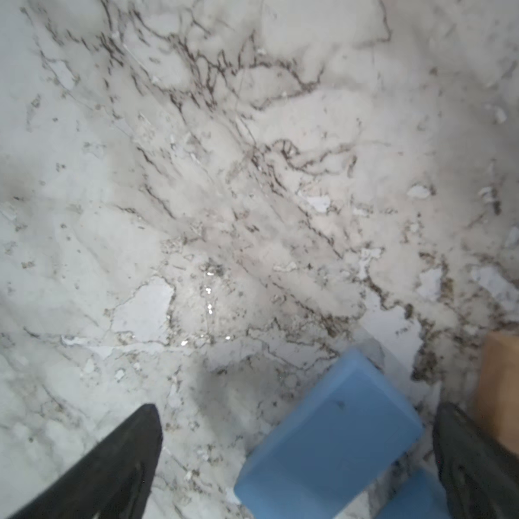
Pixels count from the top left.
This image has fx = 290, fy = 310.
Operator: Compute the lateral displacement of the light-blue block near 354,424 from the center of the fingertips. (Unit: mm)
Robot: right 19 mm
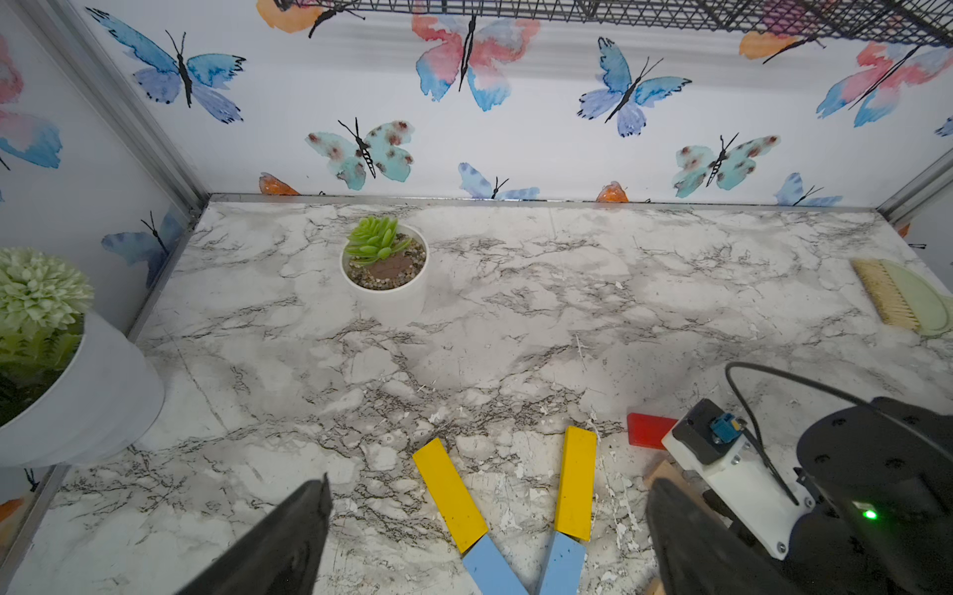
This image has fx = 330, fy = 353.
Operator: Compute the lateral displacement of the yellow bar near 442,478 from the center of the fingertips. (Unit: mm)
Robot: left 37 mm
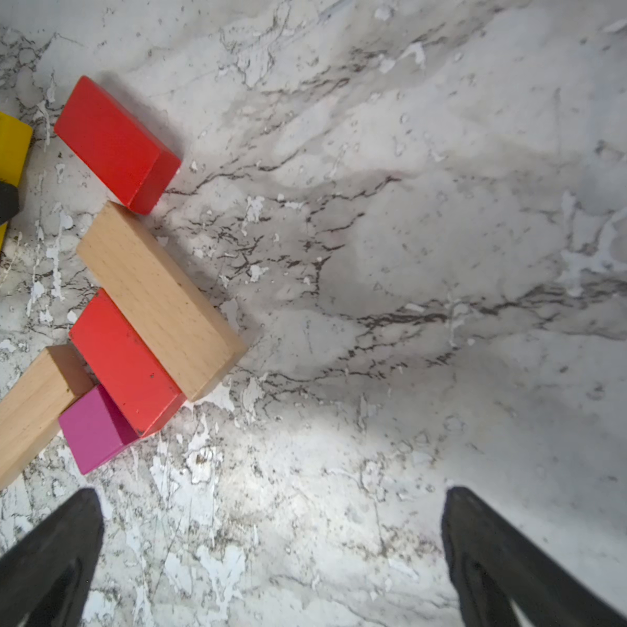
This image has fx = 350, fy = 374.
Operator: Compute the lateral displacement of the magenta wooden cube near 98,432 from the center of the fingertips. (Unit: mm)
Robot: left 77 mm
